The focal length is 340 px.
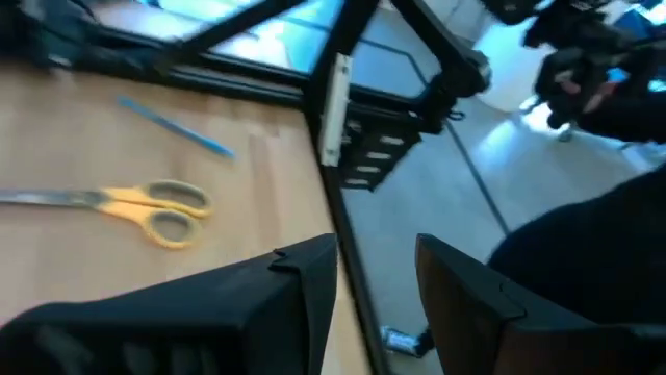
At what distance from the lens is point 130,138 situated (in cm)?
37.7

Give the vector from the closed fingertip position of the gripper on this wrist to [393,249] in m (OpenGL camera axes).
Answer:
(0.258, -0.252, -1.454)

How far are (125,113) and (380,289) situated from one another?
120.5cm

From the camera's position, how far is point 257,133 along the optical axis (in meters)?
0.47

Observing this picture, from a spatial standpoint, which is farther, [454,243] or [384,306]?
[454,243]

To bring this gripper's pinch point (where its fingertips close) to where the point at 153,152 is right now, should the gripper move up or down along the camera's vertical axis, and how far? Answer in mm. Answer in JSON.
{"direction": "up", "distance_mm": 62}

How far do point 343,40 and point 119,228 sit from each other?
1.146 feet

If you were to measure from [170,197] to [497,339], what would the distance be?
35.4cm

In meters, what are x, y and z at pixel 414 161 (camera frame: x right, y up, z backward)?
(0.476, 0.176, -2.044)

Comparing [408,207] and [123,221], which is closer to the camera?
[123,221]

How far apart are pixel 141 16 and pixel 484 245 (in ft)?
6.13

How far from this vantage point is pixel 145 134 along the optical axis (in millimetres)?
387

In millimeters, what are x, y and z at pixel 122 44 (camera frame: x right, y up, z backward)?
(-274, 188, -427)

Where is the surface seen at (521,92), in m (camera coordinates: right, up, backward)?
(1.636, 0.870, -2.946)

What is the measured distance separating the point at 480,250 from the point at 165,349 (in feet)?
6.55

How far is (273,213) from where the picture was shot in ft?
1.33

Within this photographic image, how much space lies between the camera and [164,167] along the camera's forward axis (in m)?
0.38

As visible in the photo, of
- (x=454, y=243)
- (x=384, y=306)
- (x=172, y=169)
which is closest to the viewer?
(x=172, y=169)

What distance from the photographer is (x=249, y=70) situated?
1.644 ft

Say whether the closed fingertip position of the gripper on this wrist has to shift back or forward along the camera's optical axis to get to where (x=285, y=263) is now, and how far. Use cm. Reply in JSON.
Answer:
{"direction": "back", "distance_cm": 3.2}

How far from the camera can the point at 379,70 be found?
2.44m

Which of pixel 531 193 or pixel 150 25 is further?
pixel 531 193

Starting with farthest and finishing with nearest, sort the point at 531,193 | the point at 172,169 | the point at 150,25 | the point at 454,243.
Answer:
the point at 531,193, the point at 454,243, the point at 150,25, the point at 172,169

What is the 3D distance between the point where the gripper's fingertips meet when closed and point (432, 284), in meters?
0.03

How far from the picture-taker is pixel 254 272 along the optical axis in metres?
0.07

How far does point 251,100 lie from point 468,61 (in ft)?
1.14

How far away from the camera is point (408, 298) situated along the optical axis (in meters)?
1.44
